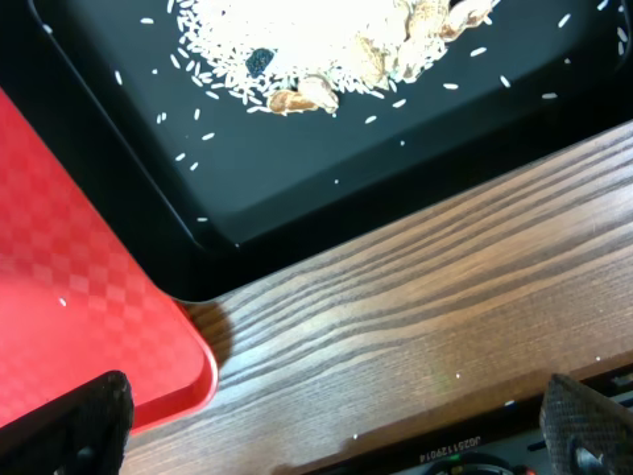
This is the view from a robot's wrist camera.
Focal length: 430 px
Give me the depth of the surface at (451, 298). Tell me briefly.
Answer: From the viewpoint of this photo, the surface at (451, 298) is 25.9cm away.
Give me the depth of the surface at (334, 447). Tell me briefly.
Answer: From the viewpoint of this photo, the surface at (334, 447) is 32.9cm away.
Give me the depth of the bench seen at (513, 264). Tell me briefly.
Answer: From the viewpoint of this photo, the bench seen at (513, 264) is 24.4cm away.
